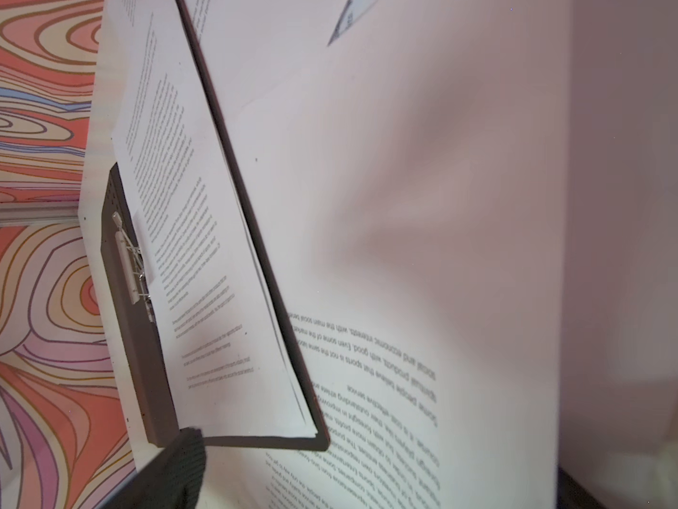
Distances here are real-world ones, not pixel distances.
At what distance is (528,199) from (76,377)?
887mm

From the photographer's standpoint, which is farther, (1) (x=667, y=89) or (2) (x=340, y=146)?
(2) (x=340, y=146)

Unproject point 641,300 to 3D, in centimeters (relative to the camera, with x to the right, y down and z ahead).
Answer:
(6.6, 0.9, 6.8)

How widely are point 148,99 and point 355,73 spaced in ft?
0.784

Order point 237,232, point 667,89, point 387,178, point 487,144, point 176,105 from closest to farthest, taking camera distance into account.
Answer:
point 667,89, point 487,144, point 387,178, point 237,232, point 176,105

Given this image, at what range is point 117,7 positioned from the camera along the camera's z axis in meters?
0.308

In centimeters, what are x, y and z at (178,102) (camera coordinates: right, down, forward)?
(-11.3, -10.0, 23.2)

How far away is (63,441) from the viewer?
643mm

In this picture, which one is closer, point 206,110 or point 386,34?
point 386,34

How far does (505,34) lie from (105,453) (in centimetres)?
91.0

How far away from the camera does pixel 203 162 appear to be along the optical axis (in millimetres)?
214

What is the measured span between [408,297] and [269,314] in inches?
3.71

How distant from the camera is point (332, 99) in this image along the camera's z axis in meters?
0.124

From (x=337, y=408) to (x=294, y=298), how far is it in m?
0.053

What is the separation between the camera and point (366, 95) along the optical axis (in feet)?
0.370

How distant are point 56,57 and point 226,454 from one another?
19.69 inches

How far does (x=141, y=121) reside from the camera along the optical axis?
29.7cm

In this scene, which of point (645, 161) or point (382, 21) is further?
point (382, 21)

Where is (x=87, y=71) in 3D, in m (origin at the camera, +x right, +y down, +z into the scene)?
(-0.344, -0.234, 0.453)

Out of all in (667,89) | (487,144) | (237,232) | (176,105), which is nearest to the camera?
(667,89)

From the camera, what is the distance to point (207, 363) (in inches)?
10.27

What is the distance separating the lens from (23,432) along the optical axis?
0.614 metres

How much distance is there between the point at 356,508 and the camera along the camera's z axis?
14.9 centimetres
